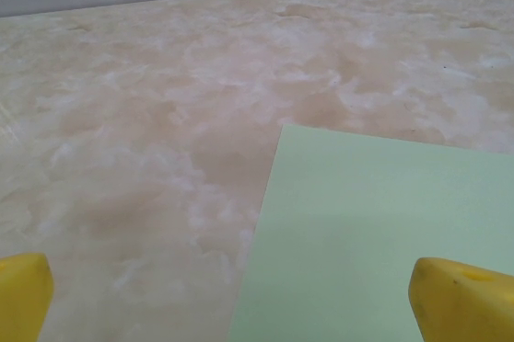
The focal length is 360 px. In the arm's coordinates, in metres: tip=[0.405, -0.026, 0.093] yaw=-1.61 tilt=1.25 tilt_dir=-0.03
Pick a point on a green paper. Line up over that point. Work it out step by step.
Green paper: pixel (357, 205)
Spot straight below the gripper: below the image
Gap right in the image ~ 0.067 m
Gap up in the image ~ 0.075 m
Image right, in the arm's axes = (cos(yaw), sin(yaw)) = (cos(-1.61), sin(-1.61)) = (-0.039, -0.999)
Image up, in the arm's axes = (-sin(yaw), cos(yaw)) = (0.999, -0.039)
Move = gap right * image right + gap up * image up = 0.067 * (-0.039, -0.999) + 0.075 * (0.999, -0.039) = (0.072, -0.070) m
Goal = tip + move = (0.405, -0.026) + (0.072, -0.070) = (0.477, -0.096) m
Distance to move = sqrt(0.072**2 + (-0.070)**2) = 0.100 m
Lined up before moving (within 0.02 m)? 0.100 >= 0.02, so no
